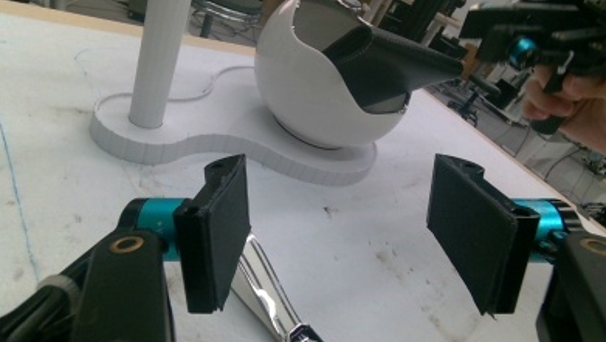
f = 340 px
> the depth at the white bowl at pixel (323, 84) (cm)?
23.0 centimetres
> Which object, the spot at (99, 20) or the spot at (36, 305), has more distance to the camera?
The spot at (99, 20)
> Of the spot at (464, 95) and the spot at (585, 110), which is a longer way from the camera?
The spot at (464, 95)
